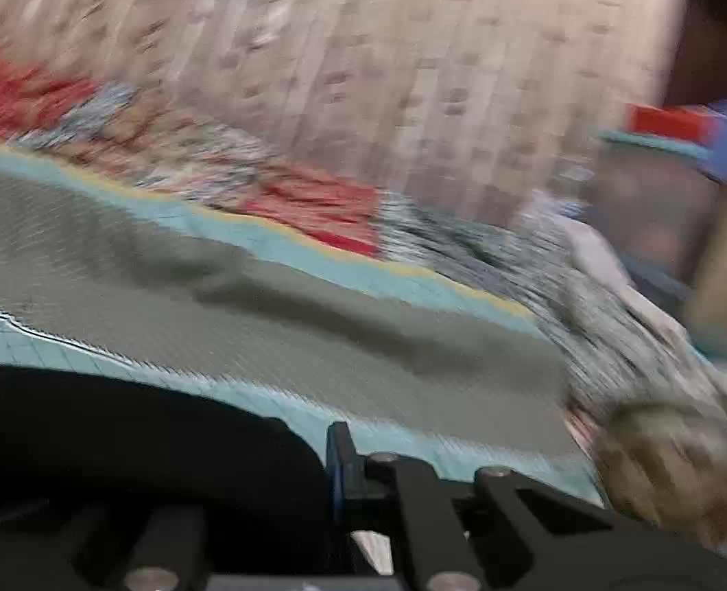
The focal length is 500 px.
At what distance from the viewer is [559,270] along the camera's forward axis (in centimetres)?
92.3

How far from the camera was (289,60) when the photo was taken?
1255 mm

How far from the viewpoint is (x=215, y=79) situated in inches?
48.75

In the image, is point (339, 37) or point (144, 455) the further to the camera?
point (339, 37)

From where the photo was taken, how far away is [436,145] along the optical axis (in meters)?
1.38

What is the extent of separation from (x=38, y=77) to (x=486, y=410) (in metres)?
1.13

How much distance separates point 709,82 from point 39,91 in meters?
1.90

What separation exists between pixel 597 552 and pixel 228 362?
1.255 feet

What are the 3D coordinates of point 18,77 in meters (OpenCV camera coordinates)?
(-0.744, -0.497, 0.863)

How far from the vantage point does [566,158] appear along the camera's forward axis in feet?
4.60

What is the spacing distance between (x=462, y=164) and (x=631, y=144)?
0.49 metres

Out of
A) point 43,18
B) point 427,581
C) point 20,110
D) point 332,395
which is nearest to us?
point 427,581

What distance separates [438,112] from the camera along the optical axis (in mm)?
1344

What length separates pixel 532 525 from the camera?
69 mm

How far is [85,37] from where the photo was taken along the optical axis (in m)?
1.14

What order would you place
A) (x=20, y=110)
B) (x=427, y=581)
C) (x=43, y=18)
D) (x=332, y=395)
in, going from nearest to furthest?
1. (x=427, y=581)
2. (x=332, y=395)
3. (x=20, y=110)
4. (x=43, y=18)

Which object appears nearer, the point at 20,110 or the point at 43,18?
the point at 20,110

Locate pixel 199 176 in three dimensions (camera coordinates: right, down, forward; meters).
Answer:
(-0.229, -0.172, 0.688)

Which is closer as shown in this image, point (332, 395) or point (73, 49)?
point (332, 395)

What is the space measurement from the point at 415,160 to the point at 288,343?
3.364ft

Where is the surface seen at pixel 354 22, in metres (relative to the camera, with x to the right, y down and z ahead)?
(-0.007, -0.730, 1.236)

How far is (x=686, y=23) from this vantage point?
1265 millimetres

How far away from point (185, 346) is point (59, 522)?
36.4 cm
